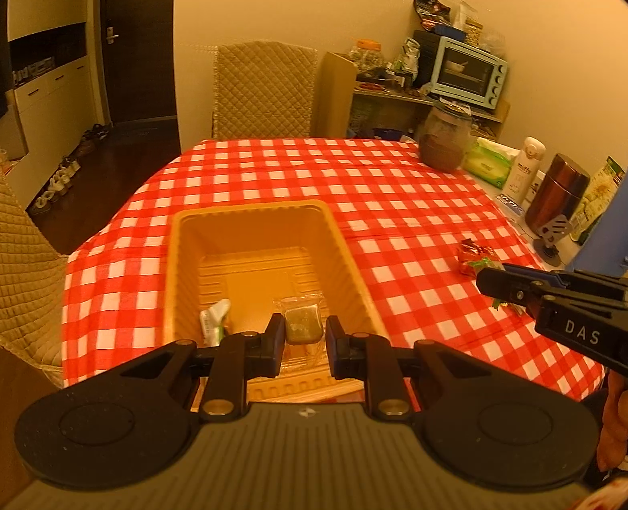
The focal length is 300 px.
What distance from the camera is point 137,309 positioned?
33.2 centimetres

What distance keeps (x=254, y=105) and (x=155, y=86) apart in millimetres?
2091

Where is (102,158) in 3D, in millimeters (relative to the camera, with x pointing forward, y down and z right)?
(2007, -822, -1816)

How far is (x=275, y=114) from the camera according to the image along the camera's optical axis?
1.191 meters

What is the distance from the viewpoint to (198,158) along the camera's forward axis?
0.610 m

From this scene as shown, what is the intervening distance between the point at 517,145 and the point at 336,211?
1307 millimetres

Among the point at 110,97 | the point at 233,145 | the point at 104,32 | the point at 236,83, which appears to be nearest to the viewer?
the point at 233,145

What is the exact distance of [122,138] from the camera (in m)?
2.304

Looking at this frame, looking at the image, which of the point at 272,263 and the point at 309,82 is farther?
the point at 309,82

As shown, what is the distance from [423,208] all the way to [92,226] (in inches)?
70.67

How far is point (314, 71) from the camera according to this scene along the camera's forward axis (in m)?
1.111

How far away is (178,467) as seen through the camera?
0.130 ft

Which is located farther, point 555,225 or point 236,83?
point 236,83

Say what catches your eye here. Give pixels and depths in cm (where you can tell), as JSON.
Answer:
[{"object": "bench", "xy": [394, 195], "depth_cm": 58.8}, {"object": "clear-wrapped greenish square sweet", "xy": [300, 326]}]

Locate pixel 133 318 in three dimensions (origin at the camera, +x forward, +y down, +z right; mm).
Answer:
(322, 82, -228)

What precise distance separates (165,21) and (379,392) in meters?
3.213

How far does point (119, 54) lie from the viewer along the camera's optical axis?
1992 mm

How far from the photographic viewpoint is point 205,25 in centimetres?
99.9
